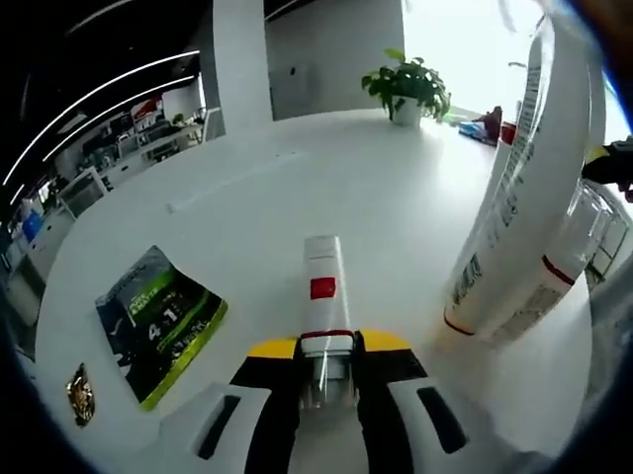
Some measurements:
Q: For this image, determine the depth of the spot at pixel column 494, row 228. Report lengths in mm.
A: approx. 61 millimeters
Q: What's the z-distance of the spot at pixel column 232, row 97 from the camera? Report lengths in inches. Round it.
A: approx. 77 inches
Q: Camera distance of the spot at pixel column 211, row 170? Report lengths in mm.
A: approx. 404 millimeters
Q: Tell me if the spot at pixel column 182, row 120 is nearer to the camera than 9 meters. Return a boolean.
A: true
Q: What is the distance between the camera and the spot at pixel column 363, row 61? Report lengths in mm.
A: approx. 1799 millimeters
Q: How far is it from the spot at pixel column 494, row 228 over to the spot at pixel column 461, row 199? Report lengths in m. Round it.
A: approx. 0.24 meters
